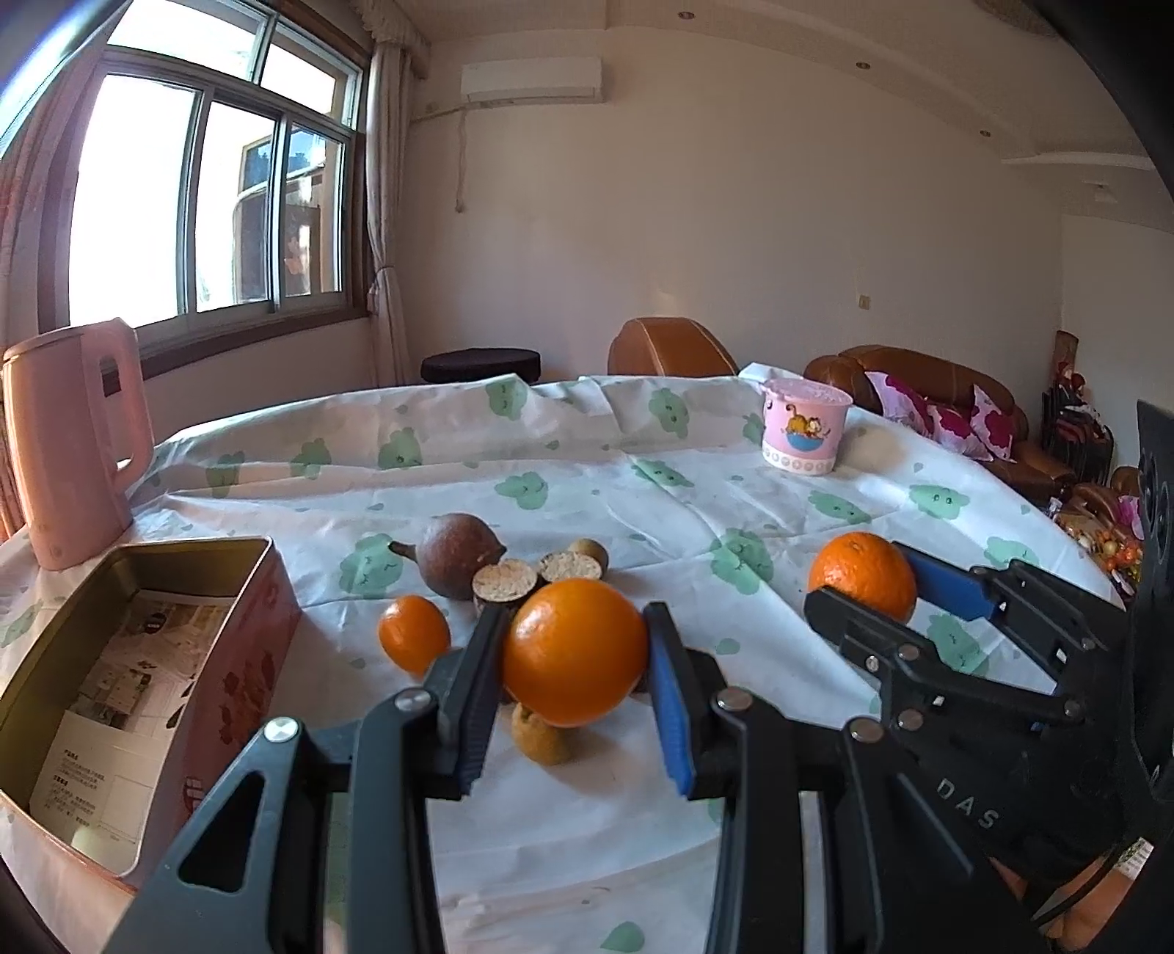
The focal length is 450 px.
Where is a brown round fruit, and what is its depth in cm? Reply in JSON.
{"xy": [459, 555], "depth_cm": 22.1}
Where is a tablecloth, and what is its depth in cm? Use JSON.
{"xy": [661, 485], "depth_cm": 38.2}
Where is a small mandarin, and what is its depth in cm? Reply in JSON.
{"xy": [413, 632], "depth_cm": 18.3}
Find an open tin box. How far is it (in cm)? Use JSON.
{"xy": [221, 632], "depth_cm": 13.5}
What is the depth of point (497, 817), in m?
0.129
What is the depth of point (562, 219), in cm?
212.4
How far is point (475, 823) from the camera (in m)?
0.125
